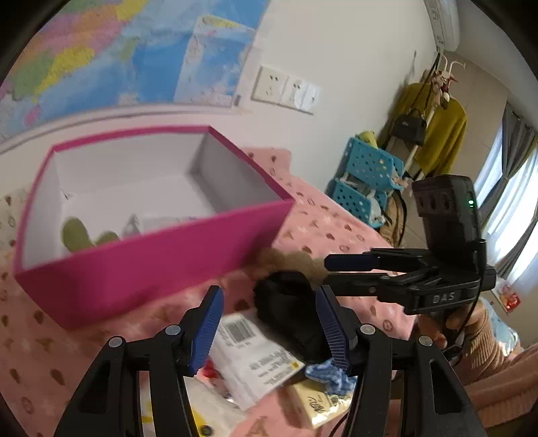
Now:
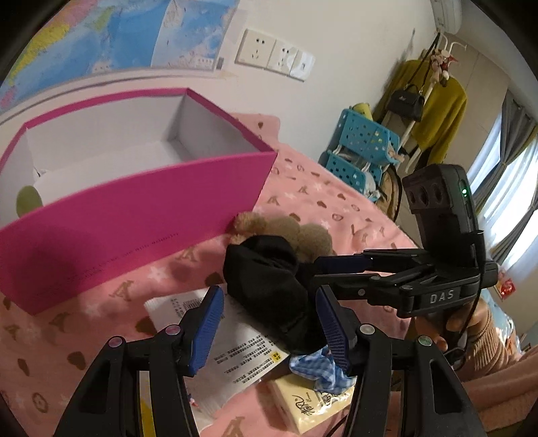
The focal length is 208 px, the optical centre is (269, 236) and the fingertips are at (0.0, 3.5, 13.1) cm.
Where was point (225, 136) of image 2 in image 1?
[244, 176]
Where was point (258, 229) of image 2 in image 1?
[277, 262]
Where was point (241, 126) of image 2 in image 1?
[261, 170]
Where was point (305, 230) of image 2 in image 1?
[316, 263]
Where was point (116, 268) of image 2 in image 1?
[157, 294]
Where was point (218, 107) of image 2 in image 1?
[237, 147]
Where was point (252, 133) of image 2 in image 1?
[271, 178]
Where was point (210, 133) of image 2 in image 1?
[232, 173]
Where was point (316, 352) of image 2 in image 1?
[327, 360]
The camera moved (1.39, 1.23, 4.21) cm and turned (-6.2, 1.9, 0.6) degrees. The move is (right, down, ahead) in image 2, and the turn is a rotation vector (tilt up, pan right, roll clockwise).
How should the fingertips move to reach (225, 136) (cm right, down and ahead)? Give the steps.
In image 1: (244, 176)
Lens distortion: too large to triangulate
Depth by eye ≈ 23.5 cm
Right of the camera ≈ -5.6 cm
Down from the camera ≈ -12.5 cm
From the fingertips = (right, down, depth) - fingertips = (-5.6, -12.5, 23.5) - (0.0, 3.5, 13.1) = (-5.6, -16.0, 10.4) cm
Between the fingers? no
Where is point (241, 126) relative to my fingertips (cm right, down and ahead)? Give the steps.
In image 1: (261, 170)
Lens distortion: too large to triangulate
Depth by eye ≈ 21.0 cm
Right of the camera ≈ -3.2 cm
Down from the camera ≈ -12.4 cm
From the fingertips = (right, down, depth) - fingertips = (-3.2, -12.4, 21.0) - (0.0, 3.5, 13.1) = (-3.2, -15.9, 7.9) cm
Between the fingers? no
